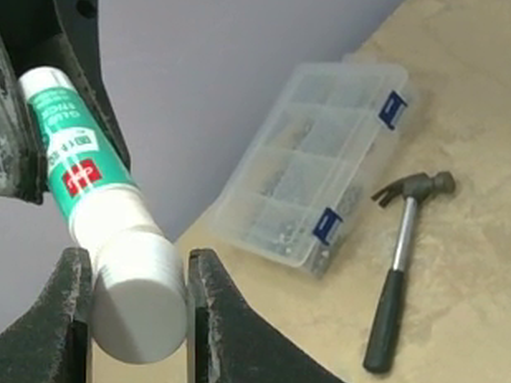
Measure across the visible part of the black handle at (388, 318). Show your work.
Physical size ~ 7.8 cm
Edges: (376, 371), (399, 272)
Size in pixels = sqrt((399 - 376)**2 + (371 - 272)**2) = 102 px
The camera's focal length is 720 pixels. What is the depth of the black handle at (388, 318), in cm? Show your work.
Distance from the camera = focal length * physical size / size in pixels = 720 * 7.8 / 102 = 55.1 cm
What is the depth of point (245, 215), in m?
0.666
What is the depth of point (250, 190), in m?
0.683
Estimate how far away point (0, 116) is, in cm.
18.9
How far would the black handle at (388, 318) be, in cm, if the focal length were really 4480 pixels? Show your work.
Distance from the camera = focal length * physical size / size in pixels = 4480 * 7.8 / 102 = 342.6 cm
